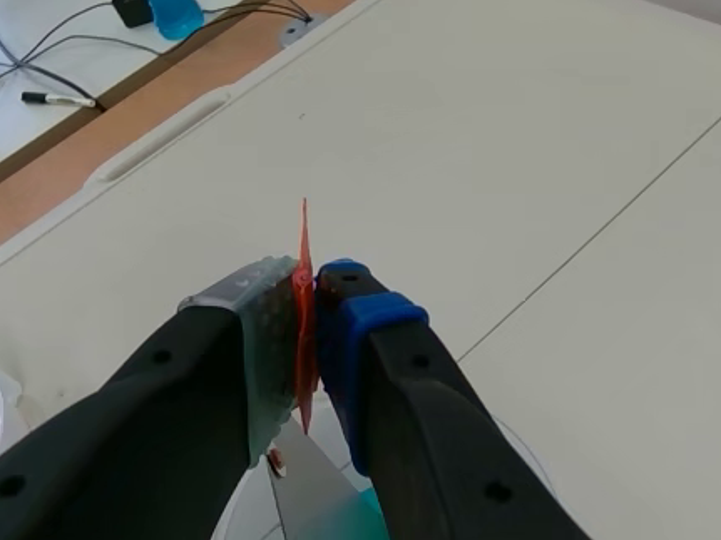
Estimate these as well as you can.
Operator: 70 cm: is the spot at <470, 301> farther than that from the camera? Write 1 for yes and 0 for no.
Robot: 0
Operator: So how far away from us is the spot at <489, 285> in this picture?
Robot: Somewhere near 31.0 cm.
Operator: I need the actual distance from the spot at <470, 301> to the spot at <544, 286>, not the on-screen one.
Robot: 3.5 cm
